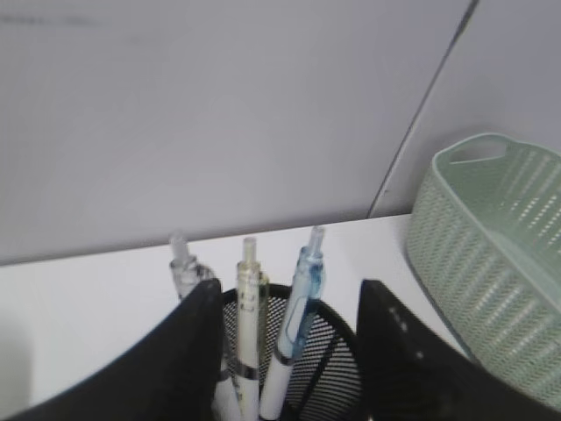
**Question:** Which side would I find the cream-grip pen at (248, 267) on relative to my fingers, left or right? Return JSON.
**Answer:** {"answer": "left"}

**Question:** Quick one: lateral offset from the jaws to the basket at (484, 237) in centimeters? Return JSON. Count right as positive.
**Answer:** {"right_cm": 12.7}

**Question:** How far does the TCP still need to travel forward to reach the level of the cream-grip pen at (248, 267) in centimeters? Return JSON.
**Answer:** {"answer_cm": 6.7}

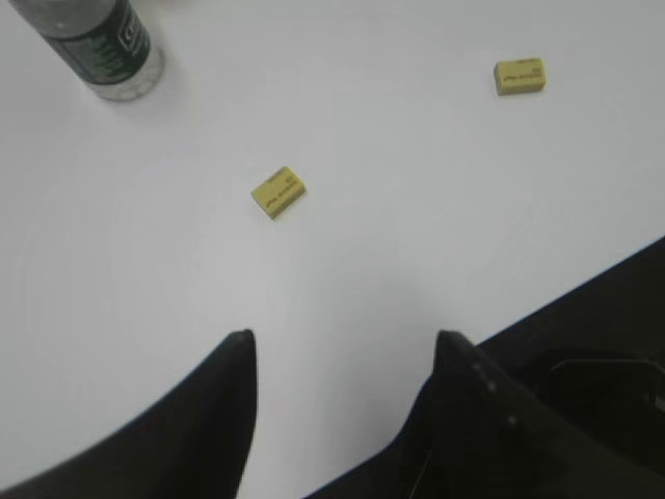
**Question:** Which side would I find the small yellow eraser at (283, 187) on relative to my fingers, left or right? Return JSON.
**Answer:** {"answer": "left"}

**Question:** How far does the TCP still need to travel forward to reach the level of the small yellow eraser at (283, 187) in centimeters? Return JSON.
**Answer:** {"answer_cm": 23.6}

